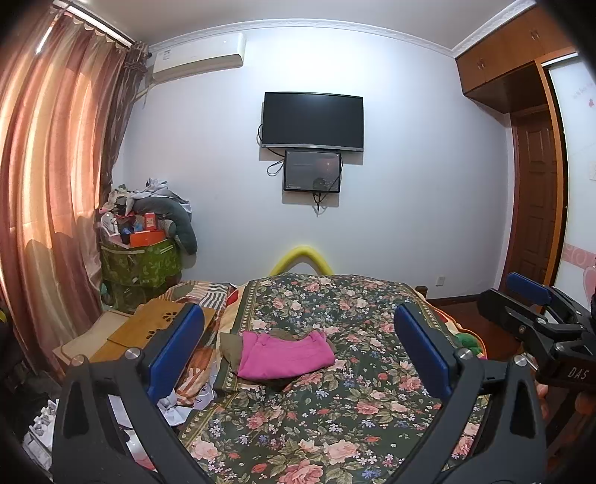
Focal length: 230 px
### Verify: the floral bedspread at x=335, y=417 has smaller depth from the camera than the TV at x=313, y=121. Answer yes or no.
yes

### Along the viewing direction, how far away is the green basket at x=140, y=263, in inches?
roughly 50.9 in

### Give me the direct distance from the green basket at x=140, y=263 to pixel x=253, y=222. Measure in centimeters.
roughly 90.8 cm

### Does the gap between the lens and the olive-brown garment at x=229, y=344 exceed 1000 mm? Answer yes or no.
no

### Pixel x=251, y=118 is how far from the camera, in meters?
roughly 1.552 m

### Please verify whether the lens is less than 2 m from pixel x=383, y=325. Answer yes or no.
yes

